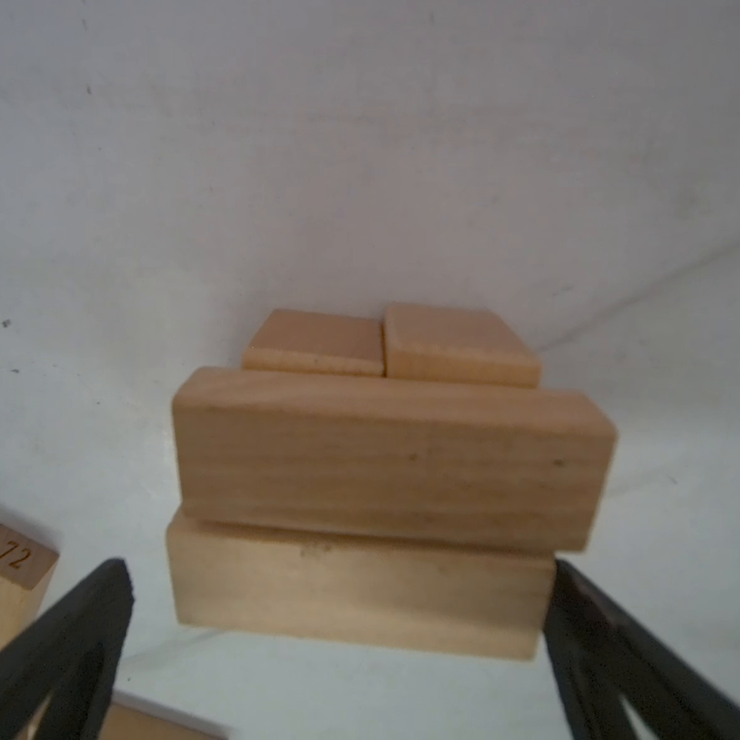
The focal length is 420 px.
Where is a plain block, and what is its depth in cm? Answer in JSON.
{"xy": [457, 463], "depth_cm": 7.2}
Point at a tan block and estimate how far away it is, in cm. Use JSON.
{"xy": [5, 565], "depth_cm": 13.8}
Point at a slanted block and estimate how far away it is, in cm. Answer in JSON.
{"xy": [462, 345], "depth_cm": 8.5}
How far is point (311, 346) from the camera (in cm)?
9.0
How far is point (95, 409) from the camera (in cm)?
12.8
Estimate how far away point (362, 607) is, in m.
0.084
